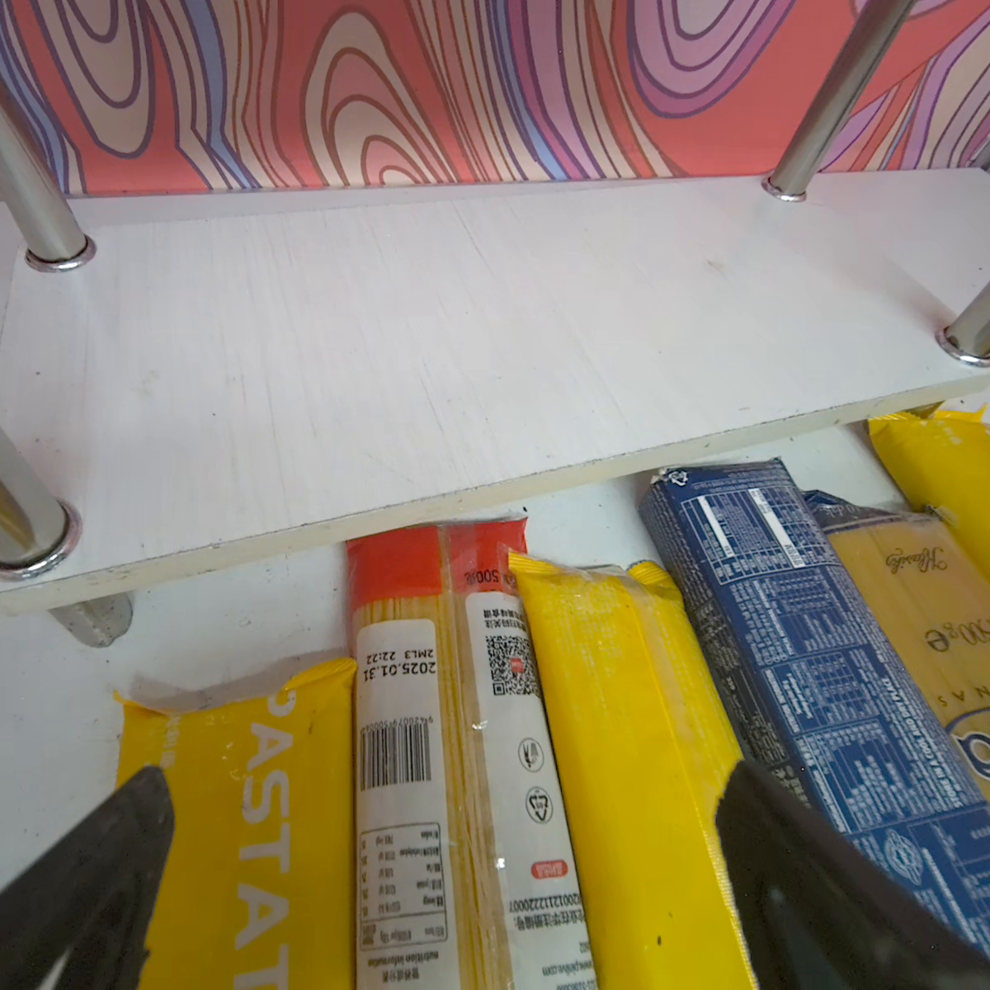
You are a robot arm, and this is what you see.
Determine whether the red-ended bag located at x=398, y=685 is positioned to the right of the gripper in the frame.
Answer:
Nope.
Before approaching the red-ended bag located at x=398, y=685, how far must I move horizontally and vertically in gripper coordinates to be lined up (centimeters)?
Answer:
Left 1.5 cm; down 7.3 cm.
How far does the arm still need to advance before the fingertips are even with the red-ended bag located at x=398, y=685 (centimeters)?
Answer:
9.7 cm.
